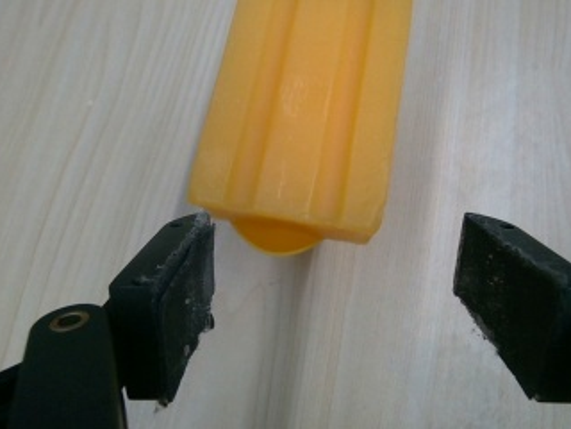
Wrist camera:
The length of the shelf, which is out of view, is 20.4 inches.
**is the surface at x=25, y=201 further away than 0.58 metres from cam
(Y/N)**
N

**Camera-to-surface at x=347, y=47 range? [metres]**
roughly 0.147 metres

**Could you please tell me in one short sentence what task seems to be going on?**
The gripper seems to be approaching a ridged orange object, perhaps to pick it up.

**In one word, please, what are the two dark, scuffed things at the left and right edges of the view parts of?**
Gripper

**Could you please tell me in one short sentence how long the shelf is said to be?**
The shelf is said to be 20.4 inches long.

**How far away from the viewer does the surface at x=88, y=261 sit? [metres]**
roughly 0.227 metres

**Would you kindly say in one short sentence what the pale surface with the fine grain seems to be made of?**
It seems to be made of wood, or a wood-effect material.

